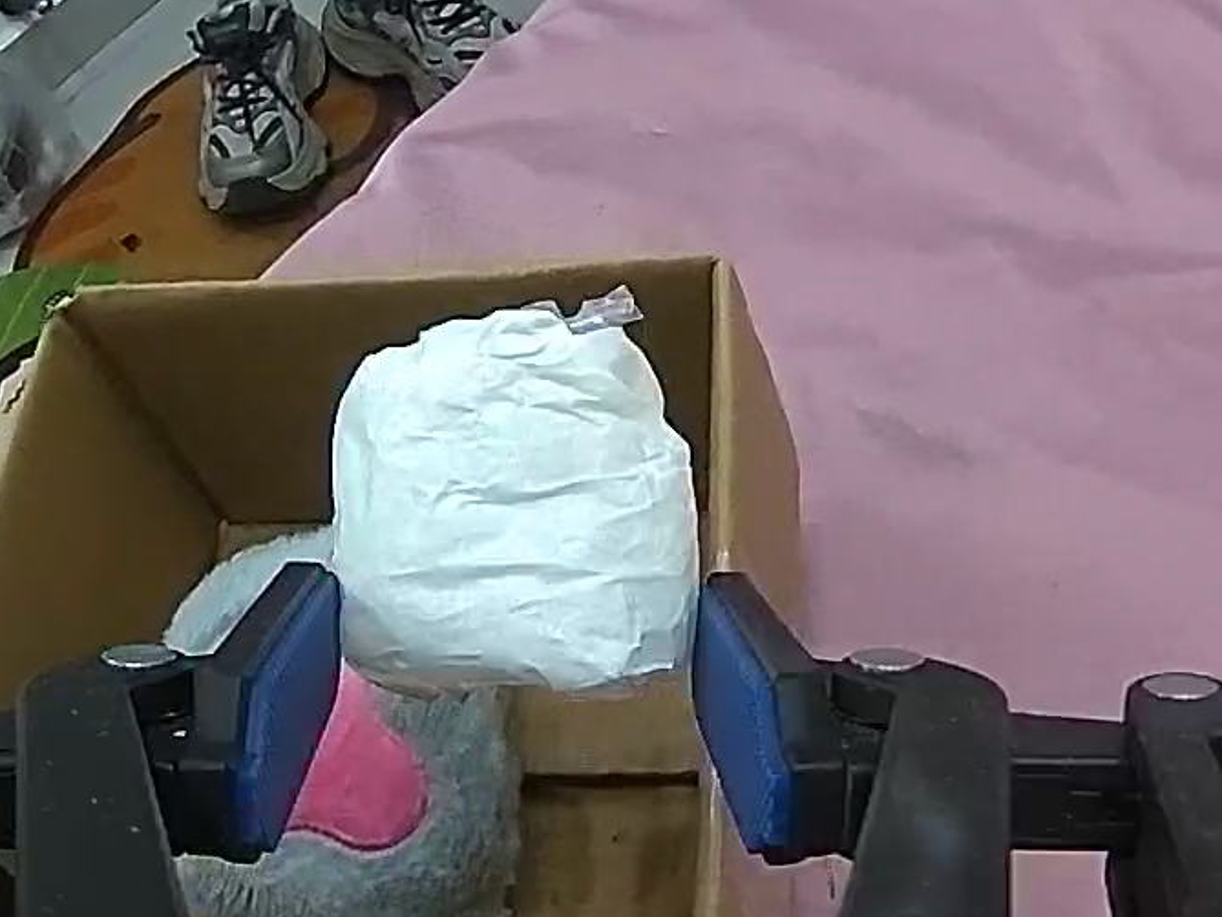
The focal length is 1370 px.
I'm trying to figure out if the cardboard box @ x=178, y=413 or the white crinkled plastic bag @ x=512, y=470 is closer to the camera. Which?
It looks like the white crinkled plastic bag is nearer.
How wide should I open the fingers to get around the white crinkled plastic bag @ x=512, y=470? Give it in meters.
Best guess: 0.04 metres.
